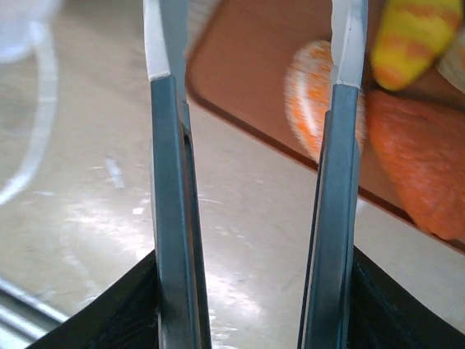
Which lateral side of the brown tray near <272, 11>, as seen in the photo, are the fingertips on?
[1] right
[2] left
2

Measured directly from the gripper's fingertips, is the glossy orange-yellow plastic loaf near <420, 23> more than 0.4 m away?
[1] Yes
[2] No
2

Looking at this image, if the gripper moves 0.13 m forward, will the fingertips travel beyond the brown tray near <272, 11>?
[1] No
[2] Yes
1

